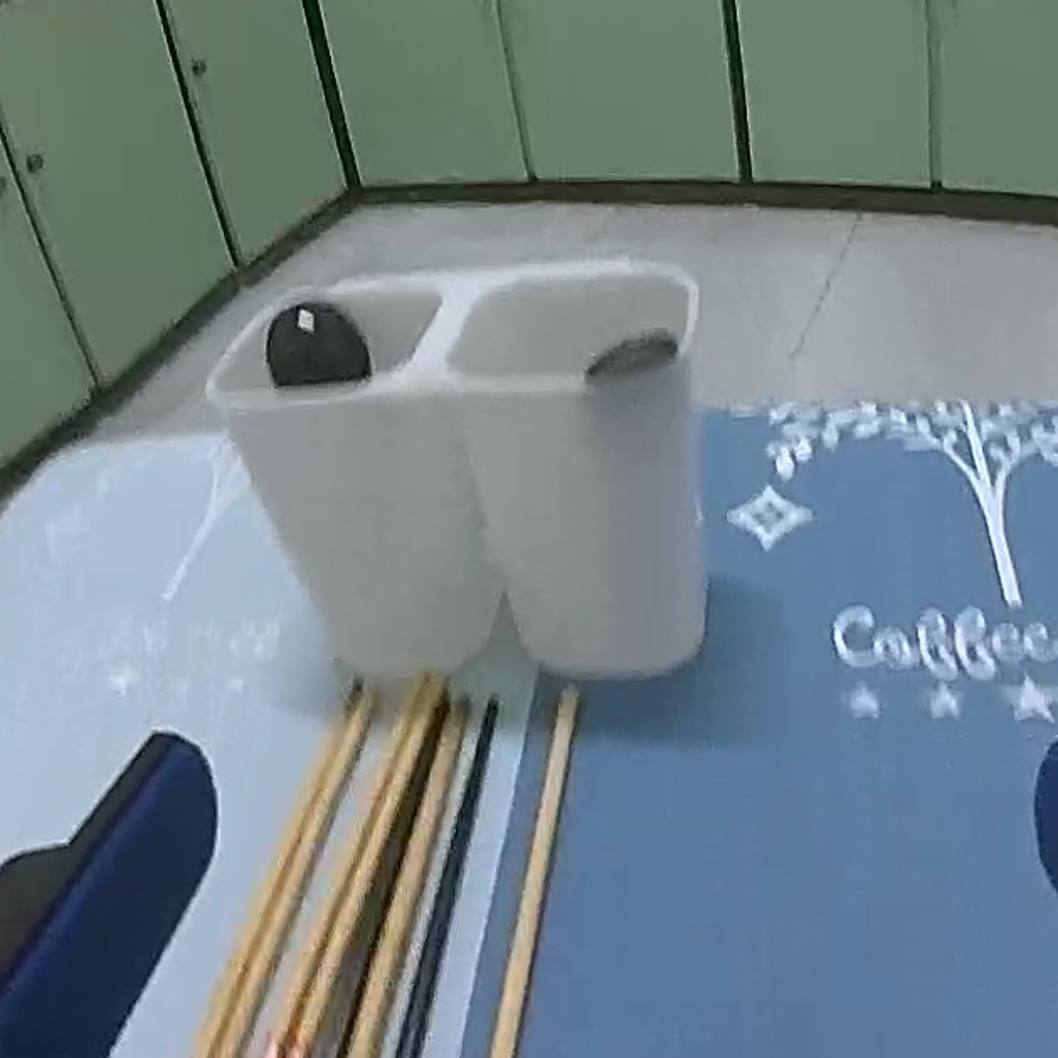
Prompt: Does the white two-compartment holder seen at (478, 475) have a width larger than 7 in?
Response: no

